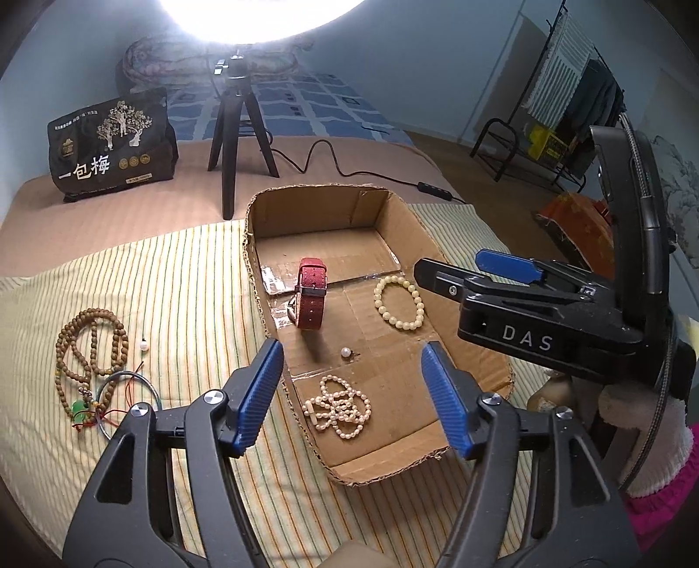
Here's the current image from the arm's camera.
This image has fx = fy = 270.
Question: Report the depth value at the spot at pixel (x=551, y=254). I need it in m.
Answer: Around 1.165 m

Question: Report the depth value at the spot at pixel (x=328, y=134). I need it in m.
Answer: Around 0.558 m

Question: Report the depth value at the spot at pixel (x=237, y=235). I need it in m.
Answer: Around 0.288 m

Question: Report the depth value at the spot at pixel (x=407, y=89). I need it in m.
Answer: Around 1.422 m

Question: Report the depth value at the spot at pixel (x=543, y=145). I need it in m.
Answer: Around 1.442 m

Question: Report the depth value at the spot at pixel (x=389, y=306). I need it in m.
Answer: Around 0.273 m

